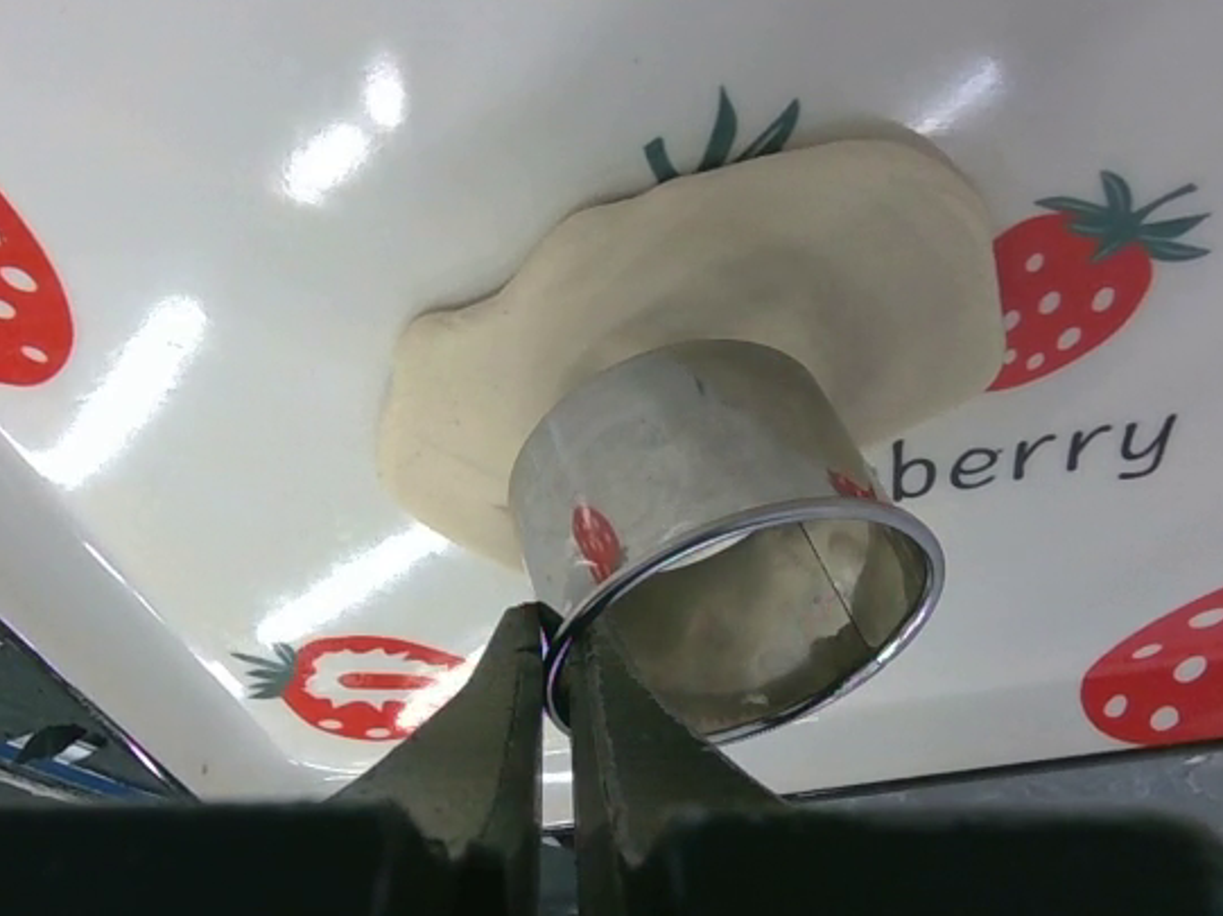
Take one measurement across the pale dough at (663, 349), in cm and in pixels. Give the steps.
Actual span ~ 10.4 cm
Opposite edges: (379, 447), (988, 238)
Span in the image = sqrt((988 - 379)**2 + (447 - 238)**2) = 644 px
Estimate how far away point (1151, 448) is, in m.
0.183
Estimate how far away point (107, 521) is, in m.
0.190
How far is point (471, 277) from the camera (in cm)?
15.2
